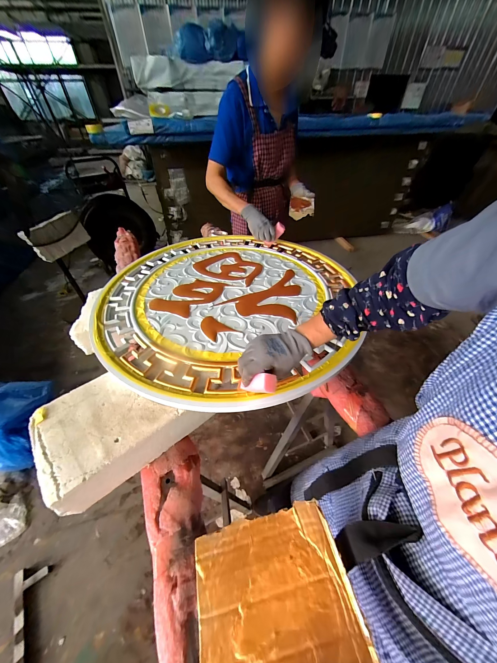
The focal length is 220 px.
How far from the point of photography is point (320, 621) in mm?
218

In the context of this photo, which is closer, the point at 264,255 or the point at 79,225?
the point at 264,255

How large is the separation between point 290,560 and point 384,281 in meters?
0.39

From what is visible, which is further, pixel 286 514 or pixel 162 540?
pixel 162 540

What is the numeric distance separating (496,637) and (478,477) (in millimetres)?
153

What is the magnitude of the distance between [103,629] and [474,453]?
138.2cm

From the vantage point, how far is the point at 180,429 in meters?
0.49

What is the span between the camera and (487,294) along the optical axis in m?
0.23

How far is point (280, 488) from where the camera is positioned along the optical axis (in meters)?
1.05

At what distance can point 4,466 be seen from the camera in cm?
111.2

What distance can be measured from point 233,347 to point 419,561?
1.430 feet

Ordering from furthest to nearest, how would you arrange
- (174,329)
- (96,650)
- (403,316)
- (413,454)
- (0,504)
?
(0,504), (96,650), (174,329), (403,316), (413,454)

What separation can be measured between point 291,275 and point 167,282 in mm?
441

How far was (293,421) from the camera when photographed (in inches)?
32.89

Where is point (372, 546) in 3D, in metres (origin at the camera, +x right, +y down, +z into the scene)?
(0.132, 0.228, 0.237)

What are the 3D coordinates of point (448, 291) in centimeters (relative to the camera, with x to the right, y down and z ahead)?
(24.0, -4.8, 26.9)

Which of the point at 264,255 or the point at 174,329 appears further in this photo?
the point at 264,255

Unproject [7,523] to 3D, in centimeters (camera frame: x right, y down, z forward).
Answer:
(-112.8, 89.7, 104.7)

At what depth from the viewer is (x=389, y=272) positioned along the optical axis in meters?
0.36

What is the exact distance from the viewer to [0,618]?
2.810ft

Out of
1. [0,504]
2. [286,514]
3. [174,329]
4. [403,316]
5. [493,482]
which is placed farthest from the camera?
[0,504]

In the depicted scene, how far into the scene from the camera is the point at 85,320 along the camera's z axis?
65.7 centimetres

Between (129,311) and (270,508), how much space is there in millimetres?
1011
